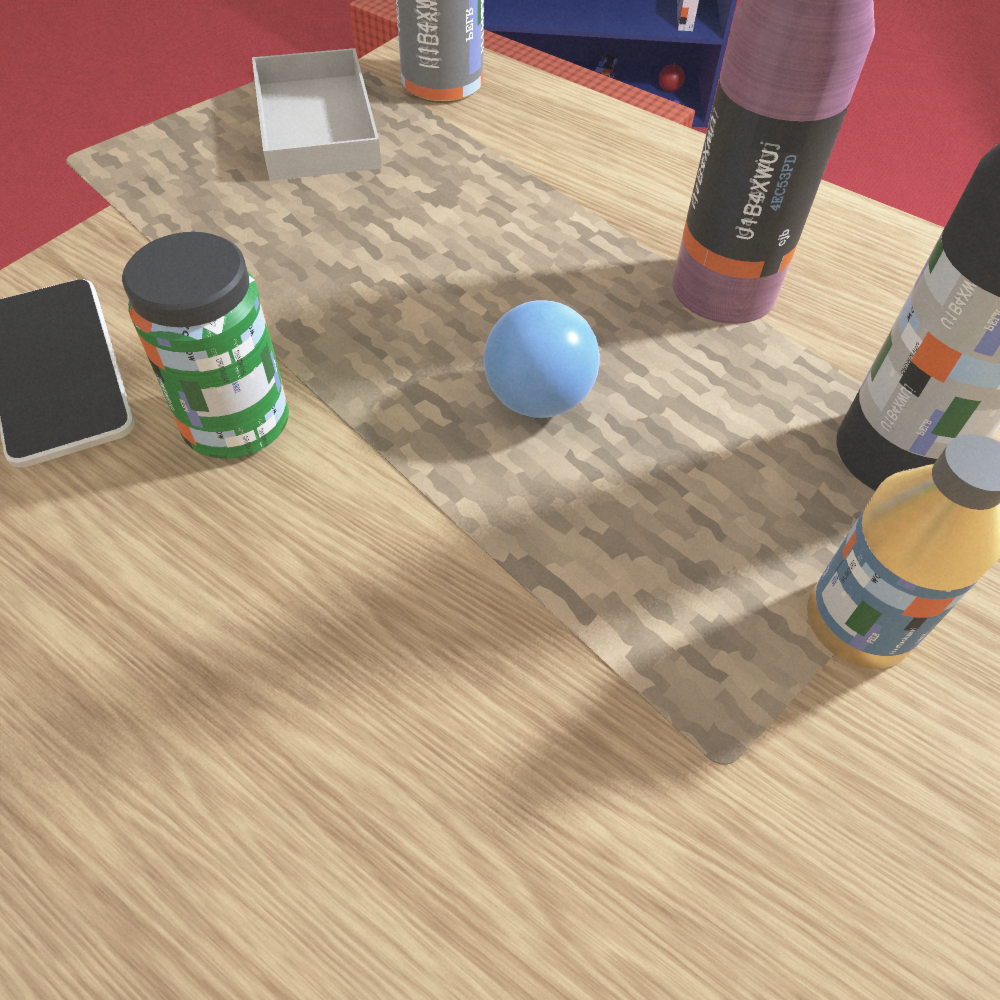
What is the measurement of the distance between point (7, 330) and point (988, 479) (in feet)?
1.902

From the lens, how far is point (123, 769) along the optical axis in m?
0.406

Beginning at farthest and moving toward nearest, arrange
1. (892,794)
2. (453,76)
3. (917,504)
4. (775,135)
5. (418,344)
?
1. (453,76)
2. (418,344)
3. (775,135)
4. (892,794)
5. (917,504)

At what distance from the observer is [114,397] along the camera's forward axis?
534 mm

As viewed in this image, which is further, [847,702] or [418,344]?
[418,344]

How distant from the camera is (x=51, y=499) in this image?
1.631ft

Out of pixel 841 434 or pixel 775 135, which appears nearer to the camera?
pixel 775 135

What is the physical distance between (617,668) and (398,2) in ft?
1.916

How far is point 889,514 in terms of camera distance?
1.242 feet

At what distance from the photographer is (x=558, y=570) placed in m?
0.476

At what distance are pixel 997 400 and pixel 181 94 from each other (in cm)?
245.0

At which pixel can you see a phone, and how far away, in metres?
(58, 375), 0.544 metres

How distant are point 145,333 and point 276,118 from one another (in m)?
0.381

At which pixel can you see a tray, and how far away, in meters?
(315,114), 0.736 meters

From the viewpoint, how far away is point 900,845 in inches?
15.52

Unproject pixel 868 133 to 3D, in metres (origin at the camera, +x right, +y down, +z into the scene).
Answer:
(0.996, -0.990, 2.303)

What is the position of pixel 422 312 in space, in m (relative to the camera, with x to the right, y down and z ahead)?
(-0.054, -0.131, 0.597)

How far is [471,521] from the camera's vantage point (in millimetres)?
494

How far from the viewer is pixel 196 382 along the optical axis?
1.501ft
